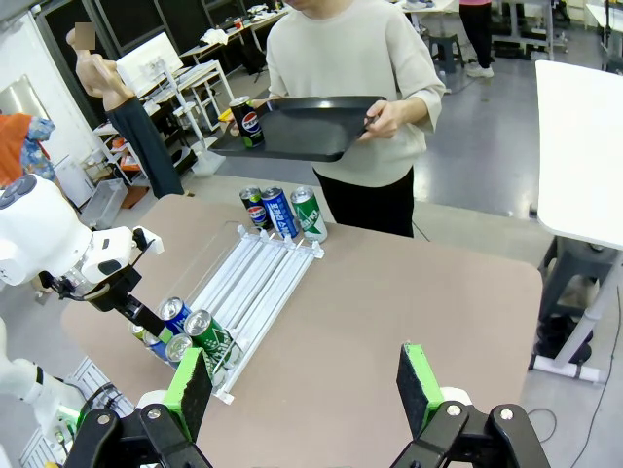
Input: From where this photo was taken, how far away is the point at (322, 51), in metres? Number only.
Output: 0.741
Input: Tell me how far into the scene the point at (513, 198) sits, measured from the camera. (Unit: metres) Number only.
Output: 1.926
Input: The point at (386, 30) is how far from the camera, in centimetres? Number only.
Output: 67.6
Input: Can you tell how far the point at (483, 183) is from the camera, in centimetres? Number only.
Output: 207.1
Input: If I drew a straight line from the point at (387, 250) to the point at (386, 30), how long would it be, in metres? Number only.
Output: 0.489
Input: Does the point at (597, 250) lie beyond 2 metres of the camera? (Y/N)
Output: N
